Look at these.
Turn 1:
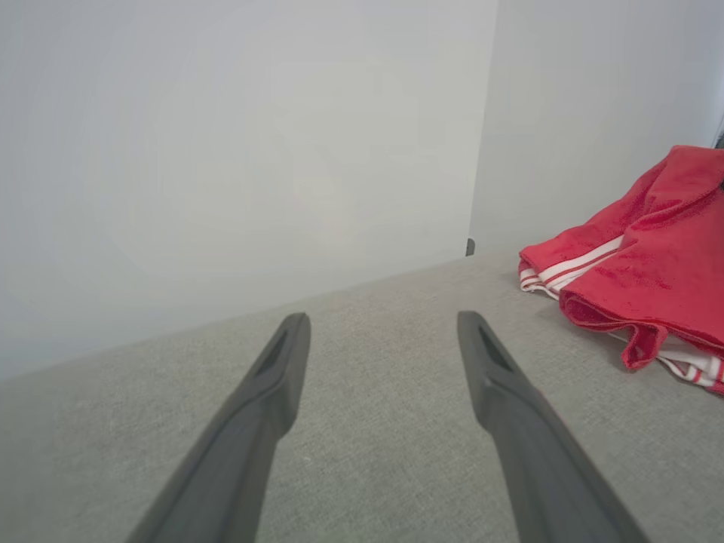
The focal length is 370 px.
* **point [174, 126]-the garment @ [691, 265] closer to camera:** the garment @ [691, 265]
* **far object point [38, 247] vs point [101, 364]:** point [38, 247]
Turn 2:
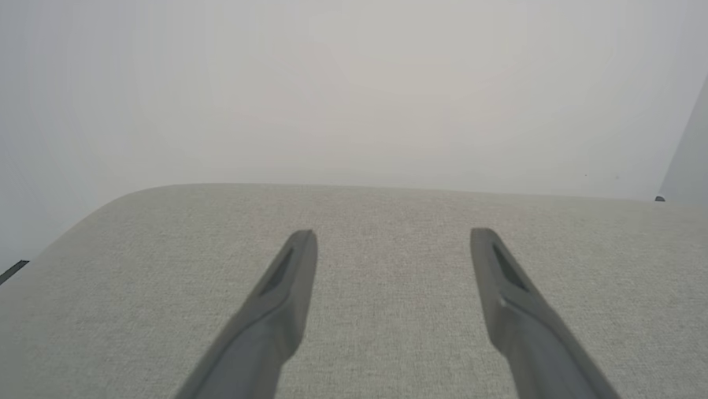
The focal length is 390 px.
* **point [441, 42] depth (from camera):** 0.63 m
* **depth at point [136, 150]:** 0.80 m
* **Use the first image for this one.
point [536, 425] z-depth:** 0.07 m
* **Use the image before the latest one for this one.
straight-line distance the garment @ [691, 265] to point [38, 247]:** 0.67 m
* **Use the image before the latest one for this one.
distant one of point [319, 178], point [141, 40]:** point [319, 178]
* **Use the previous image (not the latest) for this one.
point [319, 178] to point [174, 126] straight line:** 0.20 m
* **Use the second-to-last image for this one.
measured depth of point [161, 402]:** 0.25 m
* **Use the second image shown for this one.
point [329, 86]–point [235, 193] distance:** 0.29 m
